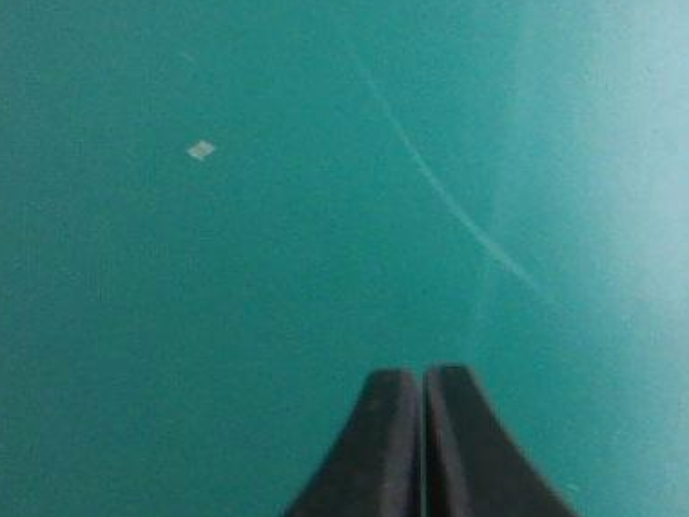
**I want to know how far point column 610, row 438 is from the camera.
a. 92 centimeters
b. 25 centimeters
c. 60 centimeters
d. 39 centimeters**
b

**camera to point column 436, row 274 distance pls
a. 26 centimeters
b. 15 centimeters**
a

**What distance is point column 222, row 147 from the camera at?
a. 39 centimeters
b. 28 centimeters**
b

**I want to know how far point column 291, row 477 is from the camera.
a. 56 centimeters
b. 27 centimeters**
b

